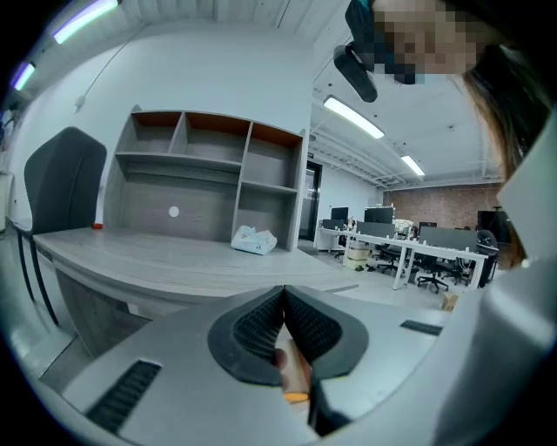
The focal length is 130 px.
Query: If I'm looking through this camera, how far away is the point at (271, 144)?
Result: 0.639 metres
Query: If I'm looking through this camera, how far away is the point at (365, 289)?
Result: 1.621 metres
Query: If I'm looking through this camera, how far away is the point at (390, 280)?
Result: 1.870 metres
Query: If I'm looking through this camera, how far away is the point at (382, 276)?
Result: 2.119 metres
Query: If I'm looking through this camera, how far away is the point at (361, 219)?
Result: 4.298 metres
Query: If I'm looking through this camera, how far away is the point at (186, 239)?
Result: 0.508 metres
